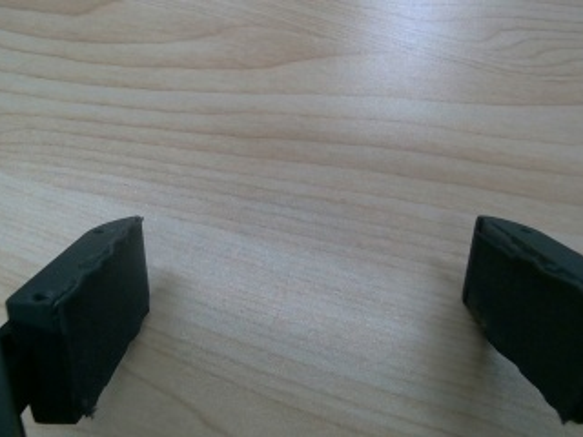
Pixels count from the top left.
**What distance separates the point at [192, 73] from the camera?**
13.7cm.

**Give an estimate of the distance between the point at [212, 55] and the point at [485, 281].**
11.6cm.

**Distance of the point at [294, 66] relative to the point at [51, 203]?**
9.1cm.

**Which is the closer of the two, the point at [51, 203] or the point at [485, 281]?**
The point at [485, 281].

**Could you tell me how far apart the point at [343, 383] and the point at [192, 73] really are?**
11.0cm.

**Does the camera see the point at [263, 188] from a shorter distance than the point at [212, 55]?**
Yes.

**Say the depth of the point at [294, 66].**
14.0cm.

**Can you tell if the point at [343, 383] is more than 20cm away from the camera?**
No.

